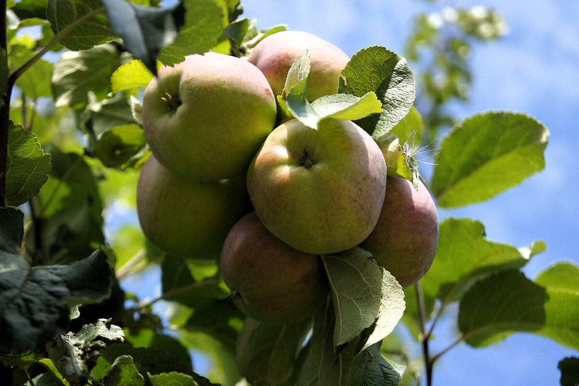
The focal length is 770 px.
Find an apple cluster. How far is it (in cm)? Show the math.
Location: (271, 179)
Edge pixels: (145, 89), (412, 283)
Apparent size = √((412 − 145)² + (283 − 89)²) = 330 px
True size ≈ 15.8 cm
Distance = focal length × true size / apparent size = 770 × 15.8 / 330 = 36.9 cm
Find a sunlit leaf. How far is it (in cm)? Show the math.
Location: (487, 157)
Edge pixels: (431, 190), (543, 125)
Apparent size = √((543 − 431)² + (190 − 125)²) = 129 px
True size ≈ 8.4 cm
Distance = focal length × true size / apparent size = 770 × 8.4 / 129 = 50.1 cm
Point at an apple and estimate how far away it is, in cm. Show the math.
Location: (318, 185)
Edge pixels: (249, 168), (382, 200)
Apparent size = √((382 − 249)² + (200 − 168)²) = 137 px
True size ≈ 6.2 cm
Distance = focal length × true size / apparent size = 770 × 6.2 / 137 = 34.8 cm
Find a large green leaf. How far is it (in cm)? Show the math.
Location: (469, 258)
Edge pixels: (420, 281), (542, 241)
Apparent size = √((542 − 420)² + (281 − 241)²) = 128 px
True size ≈ 8.0 cm
Distance = focal length × true size / apparent size = 770 × 8.0 / 128 = 48.1 cm
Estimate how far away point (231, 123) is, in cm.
35.6
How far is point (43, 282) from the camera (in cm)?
30.6
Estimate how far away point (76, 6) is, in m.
0.332
